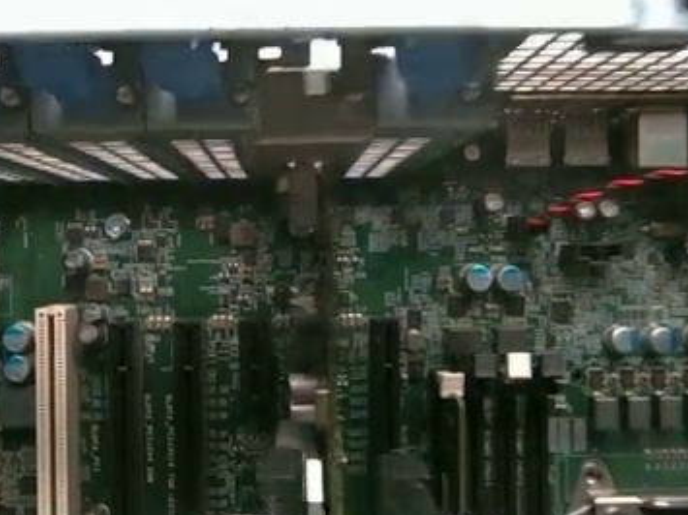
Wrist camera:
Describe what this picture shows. The picture shows the inside of a computer case, with a green circuit board holding slots, capacitors and other components below a metal panel with vent openings.
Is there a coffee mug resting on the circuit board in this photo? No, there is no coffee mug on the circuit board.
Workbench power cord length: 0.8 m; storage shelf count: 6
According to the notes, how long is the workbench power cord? 0.8 m
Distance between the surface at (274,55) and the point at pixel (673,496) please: 200 millimeters
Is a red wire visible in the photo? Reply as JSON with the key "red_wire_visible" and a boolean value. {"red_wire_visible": true}
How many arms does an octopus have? An octopus has eight arms.
